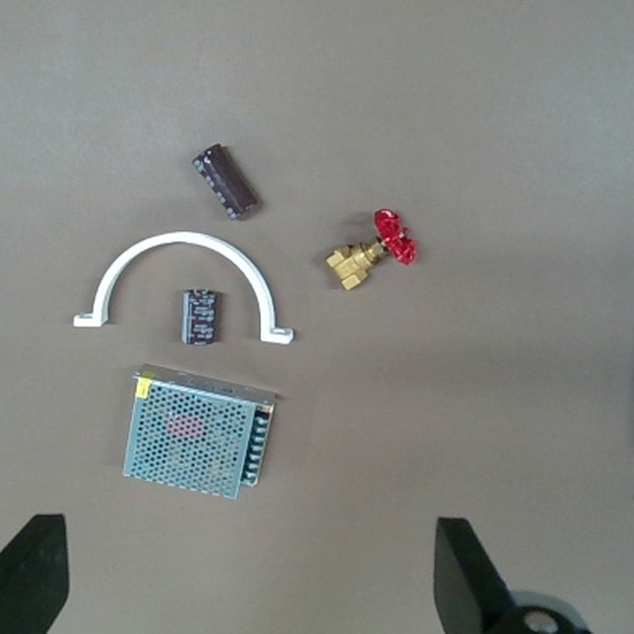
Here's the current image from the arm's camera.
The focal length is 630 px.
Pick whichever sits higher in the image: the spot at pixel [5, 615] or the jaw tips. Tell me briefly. The jaw tips are higher in the image.
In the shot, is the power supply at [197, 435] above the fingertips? Yes.
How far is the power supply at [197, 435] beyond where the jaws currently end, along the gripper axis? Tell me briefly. Still 0.401 m.
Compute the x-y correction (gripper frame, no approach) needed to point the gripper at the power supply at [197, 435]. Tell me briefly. It's 0.075 m to the left and 0.083 m down.
